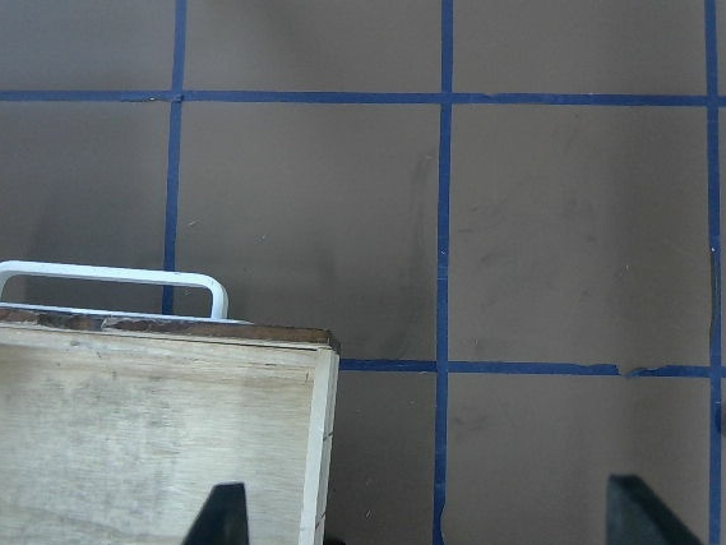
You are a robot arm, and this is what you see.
[request] depth from camera for the point at (123,266)
1: 533 millimetres 2: 2023 millimetres 3: 1039 millimetres 4: 3939 millimetres
[reply] 1: 533 millimetres
[request] Depth reading at the point at (508,179)?
1: 758 millimetres 2: 522 millimetres
[reply] 2: 522 millimetres
[request] Quick check: how far is the point at (402,306) from the point at (553,365)?
1: 141 millimetres 2: 64 millimetres
[reply] 1: 141 millimetres
[request] please estimate depth for the point at (402,306)
1: 521 millimetres 2: 287 millimetres
[reply] 1: 521 millimetres
[request] Length of the straight line joining the point at (508,179) and the point at (21,282)?
1: 445 millimetres 2: 54 millimetres 3: 221 millimetres 4: 110 millimetres
[reply] 1: 445 millimetres
[request] How far away from the viewer does the point at (249,134) sit?
1: 534 millimetres 2: 1050 millimetres
[reply] 1: 534 millimetres
[request] Please report the distance between the lens and the point at (553,365).
1: 78 millimetres 2: 513 millimetres 3: 274 millimetres 4: 147 millimetres
[reply] 2: 513 millimetres
